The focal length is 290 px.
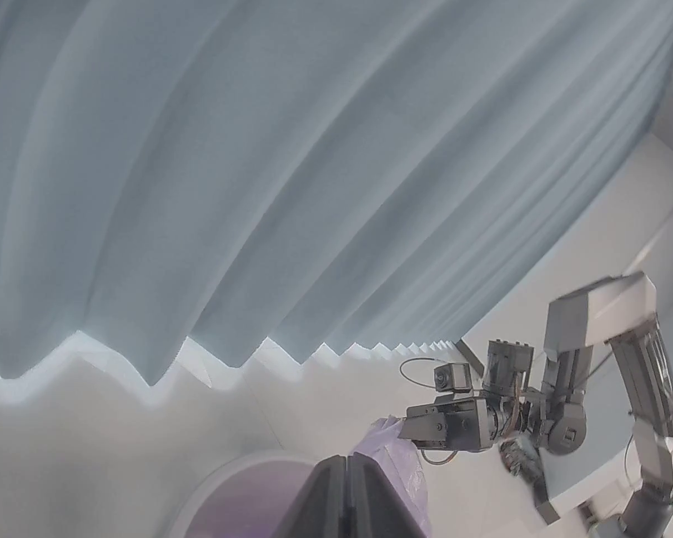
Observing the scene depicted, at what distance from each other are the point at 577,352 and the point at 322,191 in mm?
383

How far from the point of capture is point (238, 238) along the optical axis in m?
0.290

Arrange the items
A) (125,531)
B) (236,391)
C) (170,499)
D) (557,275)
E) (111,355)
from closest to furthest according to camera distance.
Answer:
(125,531) → (170,499) → (111,355) → (236,391) → (557,275)

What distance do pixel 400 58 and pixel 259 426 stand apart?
2.162 ft

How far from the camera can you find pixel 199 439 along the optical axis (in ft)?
1.293

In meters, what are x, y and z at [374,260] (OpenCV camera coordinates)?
(0.077, -0.019, 0.585)

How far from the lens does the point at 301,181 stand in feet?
1.322

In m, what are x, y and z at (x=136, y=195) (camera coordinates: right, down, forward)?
(-0.212, -0.084, 0.269)

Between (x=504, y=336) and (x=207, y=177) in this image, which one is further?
(x=504, y=336)

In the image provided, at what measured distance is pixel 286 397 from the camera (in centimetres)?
61.3

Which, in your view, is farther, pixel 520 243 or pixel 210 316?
pixel 520 243

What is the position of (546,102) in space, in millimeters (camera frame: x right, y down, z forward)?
(430, -365, 483)

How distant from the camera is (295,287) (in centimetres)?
45.4

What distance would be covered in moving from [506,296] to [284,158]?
2.271 meters

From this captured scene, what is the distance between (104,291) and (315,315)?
0.405 m

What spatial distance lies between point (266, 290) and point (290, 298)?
1.59 inches

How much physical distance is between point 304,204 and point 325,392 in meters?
0.519

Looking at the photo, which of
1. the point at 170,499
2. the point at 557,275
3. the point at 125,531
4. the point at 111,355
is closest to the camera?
the point at 125,531

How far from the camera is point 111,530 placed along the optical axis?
0.198 m

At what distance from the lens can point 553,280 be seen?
6.203ft

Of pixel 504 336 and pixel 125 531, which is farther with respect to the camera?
pixel 504 336

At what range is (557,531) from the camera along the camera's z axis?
90.7 cm

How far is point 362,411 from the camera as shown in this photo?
755 mm
